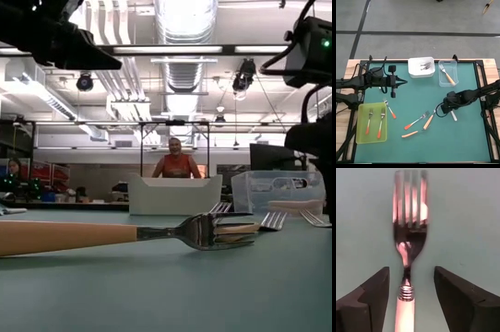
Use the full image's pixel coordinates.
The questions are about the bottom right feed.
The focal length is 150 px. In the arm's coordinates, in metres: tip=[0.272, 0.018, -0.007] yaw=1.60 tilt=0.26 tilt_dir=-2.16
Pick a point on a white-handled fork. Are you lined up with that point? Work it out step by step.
White-handled fork: at (410, 236)
Going straight down, the gripper lands at: (416, 270)
Error right in the image ≈ -0.004 m
Error up in the image ≈ 0.028 m
Image right, in the arm's axes = (cos(yaw), sin(yaw)) = (cos(1.60), sin(1.60)) = (-0.029, 1.000)
Image up, in the arm's axes = (-sin(yaw), cos(yaw)) = (-1.000, -0.029)
Move = error right × image right + error up × image up = -0.004 × (-0.029, 1.000) + 0.028 × (-1.000, -0.029) = (-0.028, -0.005) m
New position = tip + move = (0.272, 0.018) + (-0.028, -0.005) = (0.244, 0.013) m
Distance to move = √((-0.028)² + (-0.005)²) = 0.028 m
Lined up (within 0.02 m)? 0.028 ≥ 0.02, so no
